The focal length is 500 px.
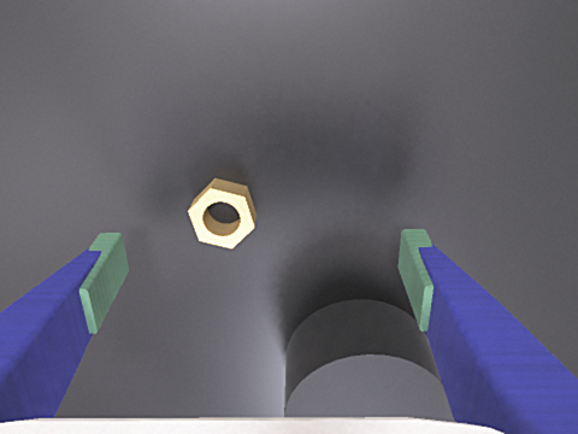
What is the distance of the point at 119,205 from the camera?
175 mm

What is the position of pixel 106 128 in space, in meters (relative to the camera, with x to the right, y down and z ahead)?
(-0.060, -0.029, 0.164)

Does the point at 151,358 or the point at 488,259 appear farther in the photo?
the point at 151,358

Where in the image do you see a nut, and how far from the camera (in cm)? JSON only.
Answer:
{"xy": [216, 228], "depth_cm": 17.2}

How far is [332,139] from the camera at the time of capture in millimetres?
164

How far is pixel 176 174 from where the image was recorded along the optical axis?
170 millimetres

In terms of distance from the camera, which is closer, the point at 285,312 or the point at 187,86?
the point at 187,86

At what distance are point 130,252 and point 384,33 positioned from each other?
0.374ft

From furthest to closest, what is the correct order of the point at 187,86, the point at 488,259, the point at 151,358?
the point at 151,358, the point at 488,259, the point at 187,86

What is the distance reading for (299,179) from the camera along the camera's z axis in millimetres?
170

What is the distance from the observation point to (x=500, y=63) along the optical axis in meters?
0.154

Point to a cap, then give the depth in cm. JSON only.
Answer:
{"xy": [363, 365], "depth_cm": 16.2}

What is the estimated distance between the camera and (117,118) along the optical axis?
0.532ft

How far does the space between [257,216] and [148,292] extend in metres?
0.052

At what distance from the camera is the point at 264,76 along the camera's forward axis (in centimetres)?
15.6

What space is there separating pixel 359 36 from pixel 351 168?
0.041 m

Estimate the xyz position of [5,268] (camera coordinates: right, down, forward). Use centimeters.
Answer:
(-10.5, 1.9, 18.6)

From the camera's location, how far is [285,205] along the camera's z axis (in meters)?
0.174

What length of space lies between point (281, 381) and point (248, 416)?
0.078 feet
